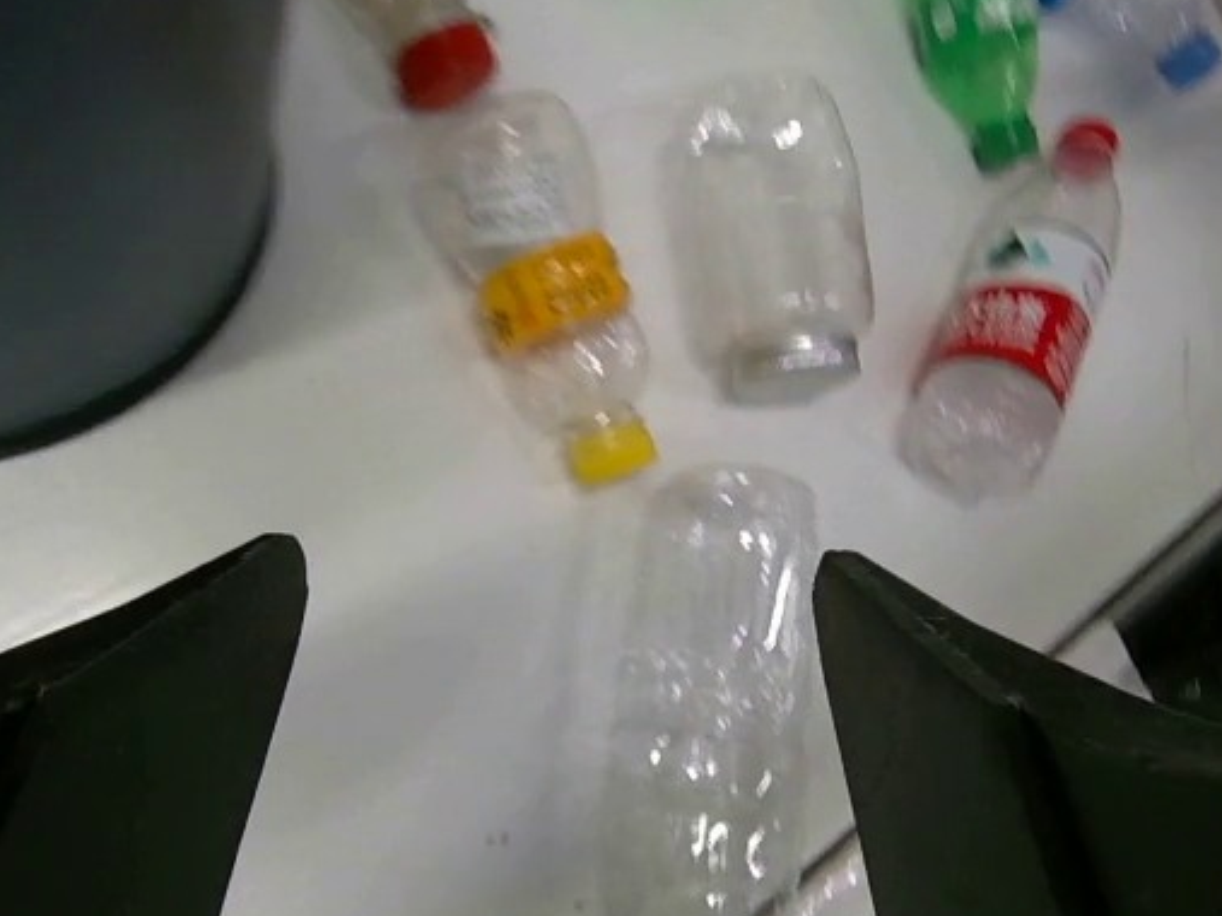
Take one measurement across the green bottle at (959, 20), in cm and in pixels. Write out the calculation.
Actual span ≈ 6.2 cm
Opposite edges: (913, 27), (1037, 9)
Span in the image = √((1037 − 913)² + (27 − 9)²) = 125 px
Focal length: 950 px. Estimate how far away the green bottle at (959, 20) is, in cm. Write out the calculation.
Depth = focal length × actual span / span in the image = 950 × 6.2 / 125 = 47.1 cm
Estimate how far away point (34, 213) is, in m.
0.187
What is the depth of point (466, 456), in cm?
36.7
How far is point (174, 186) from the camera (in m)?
0.226
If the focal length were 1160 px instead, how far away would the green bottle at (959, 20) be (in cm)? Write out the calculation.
Depth = focal length × actual span / span in the image = 1160 × 6.2 / 125 = 57.5 cm
